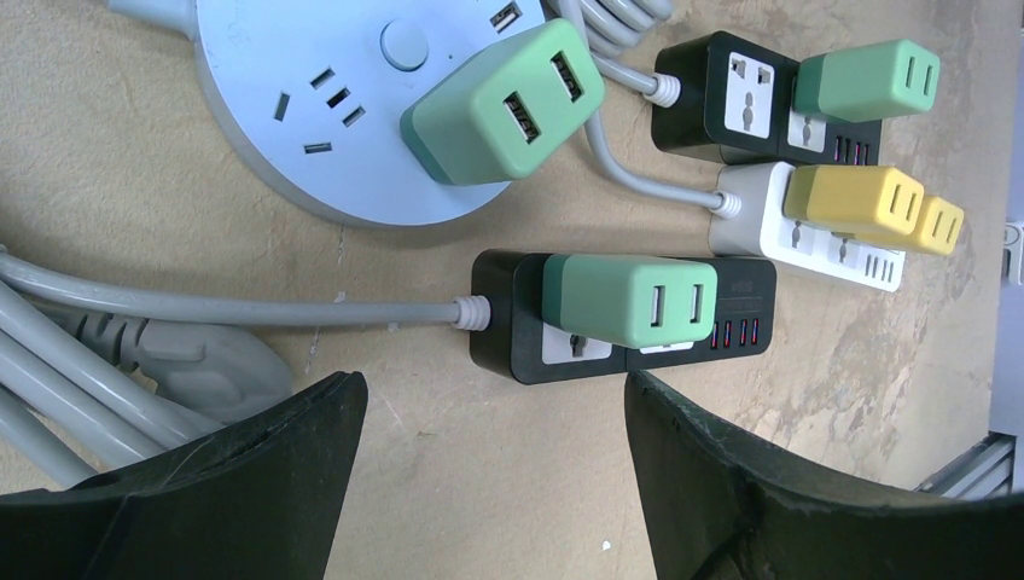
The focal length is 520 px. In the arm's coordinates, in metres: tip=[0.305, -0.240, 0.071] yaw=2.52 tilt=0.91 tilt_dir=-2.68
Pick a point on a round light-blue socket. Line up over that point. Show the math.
Round light-blue socket: at (278, 157)
Spot straight below the gripper: (418, 352)
Offset right in the picture ≈ -0.051 m
Offset up in the picture ≈ 0.063 m
Picture right, in the arm's axes = (cos(yaw), sin(yaw)) = (cos(2.52), sin(2.52)) = (-0.813, 0.582)
Picture up, in the arm's axes = (-sin(yaw), cos(yaw)) = (-0.582, -0.813)
Move = offset right * picture right + offset up * picture up = -0.051 * (-0.813, 0.582) + 0.063 * (-0.582, -0.813) = (0.005, -0.081) m
New position = tip + move = (0.305, -0.240) + (0.005, -0.081) = (0.310, -0.321) m
Length of the move = sqrt(0.005^2 + (-0.081)^2) = 0.081 m
Lined up to begin with (within 0.02 m)? 0.081 >= 0.02, so no
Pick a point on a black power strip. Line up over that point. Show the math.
Black power strip: at (519, 351)
Spot straight below the gripper: (418, 352)
Offset right in the picture ≈ 0.026 m
Offset up in the picture ≈ 0.003 m
Picture right, in the arm's axes = (cos(yaw), sin(yaw)) = (cos(2.52), sin(2.52)) = (-0.813, 0.582)
Picture up, in the arm's axes = (-sin(yaw), cos(yaw)) = (-0.582, -0.813)
Move = offset right * picture right + offset up * picture up = 0.026 * (-0.813, 0.582) + 0.003 * (-0.582, -0.813) = (-0.023, 0.013) m
New position = tip + move = (0.305, -0.240) + (-0.023, 0.013) = (0.282, -0.227) m
Length of the move = sqrt((-0.023)^2 + 0.013^2) = 0.026 m
Lined up to begin with (within 0.02 m)? 0.026 >= 0.02, so no
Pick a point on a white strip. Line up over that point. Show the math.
White strip: at (755, 206)
Spot straight below the gripper: (418, 352)
Offset right in the picture ≈ 0.166 m
Offset up in the picture ≈ 0.064 m
Picture right, in the arm's axes = (cos(yaw), sin(yaw)) = (cos(2.52), sin(2.52)) = (-0.813, 0.582)
Picture up, in the arm's axes = (-sin(yaw), cos(yaw)) = (-0.582, -0.813)
Move = offset right * picture right + offset up * picture up = 0.166 * (-0.813, 0.582) + 0.064 * (-0.582, -0.813) = (-0.172, 0.045) m
New position = tip + move = (0.305, -0.240) + (-0.172, 0.045) = (0.133, -0.195) m
Length of the move = sqrt((-0.172)^2 + 0.045^2) = 0.178 m
Lined up to begin with (within 0.02 m)? 0.178 >= 0.02, so no
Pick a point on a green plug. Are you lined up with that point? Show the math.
Green plug: at (867, 79)
Spot straight below the gripper: (418, 352)
Offset right in the picture ≈ 0.178 m
Offset up in the picture ≈ 0.115 m
Picture right, in the arm's axes = (cos(yaw), sin(yaw)) = (cos(2.52), sin(2.52)) = (-0.813, 0.582)
Picture up, in the arm's axes = (-sin(yaw), cos(yaw)) = (-0.582, -0.813)
Move = offset right * picture right + offset up * picture up = 0.178 * (-0.813, 0.582) + 0.115 * (-0.582, -0.813) = (-0.212, 0.010) m
New position = tip + move = (0.305, -0.240) + (-0.212, 0.010) = (0.093, -0.230) m
Length of the move = sqrt((-0.212)^2 + 0.010^2) = 0.212 m
Lined up (within 0.02 m)? 0.212 >= 0.02, so no
